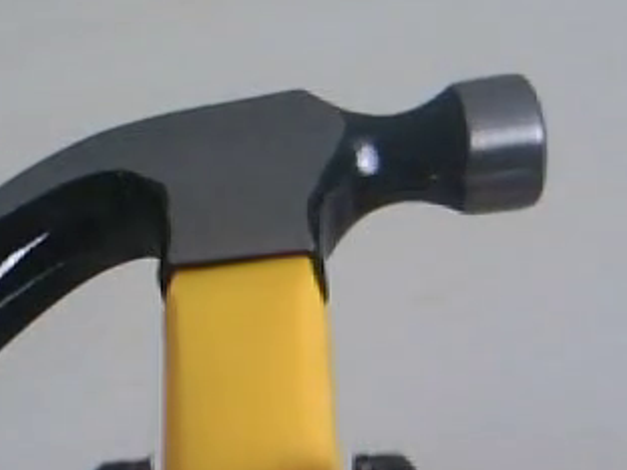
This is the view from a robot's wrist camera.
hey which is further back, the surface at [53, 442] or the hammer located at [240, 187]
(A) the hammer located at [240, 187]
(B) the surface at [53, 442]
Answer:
(B)
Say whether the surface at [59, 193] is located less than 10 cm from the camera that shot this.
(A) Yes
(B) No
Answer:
(B)
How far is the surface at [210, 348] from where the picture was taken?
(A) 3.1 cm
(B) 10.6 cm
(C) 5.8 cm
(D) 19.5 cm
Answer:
(B)
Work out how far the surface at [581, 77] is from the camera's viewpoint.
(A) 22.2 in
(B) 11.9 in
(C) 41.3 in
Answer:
(B)
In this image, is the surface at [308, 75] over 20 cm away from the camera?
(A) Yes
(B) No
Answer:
(A)
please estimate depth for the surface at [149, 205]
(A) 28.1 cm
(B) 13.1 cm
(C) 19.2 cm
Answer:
(B)
